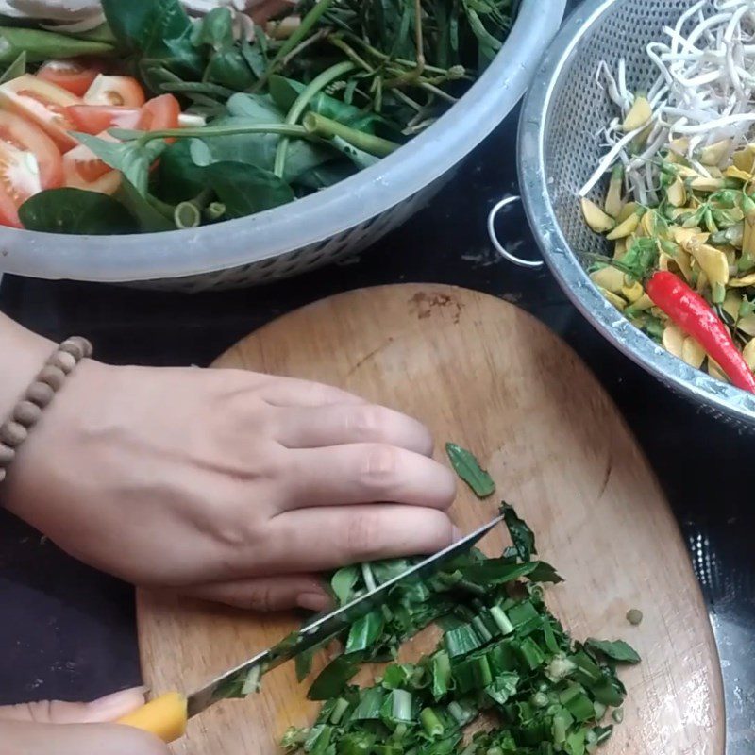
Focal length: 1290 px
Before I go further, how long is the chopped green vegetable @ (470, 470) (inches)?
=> 1.1 in
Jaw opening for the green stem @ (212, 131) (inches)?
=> 0.2 in
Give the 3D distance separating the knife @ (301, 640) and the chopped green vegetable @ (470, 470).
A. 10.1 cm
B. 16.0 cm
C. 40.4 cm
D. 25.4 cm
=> A. 10.1 cm
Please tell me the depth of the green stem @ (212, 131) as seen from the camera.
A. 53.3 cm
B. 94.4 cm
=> A. 53.3 cm
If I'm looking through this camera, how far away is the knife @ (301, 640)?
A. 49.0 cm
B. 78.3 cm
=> A. 49.0 cm
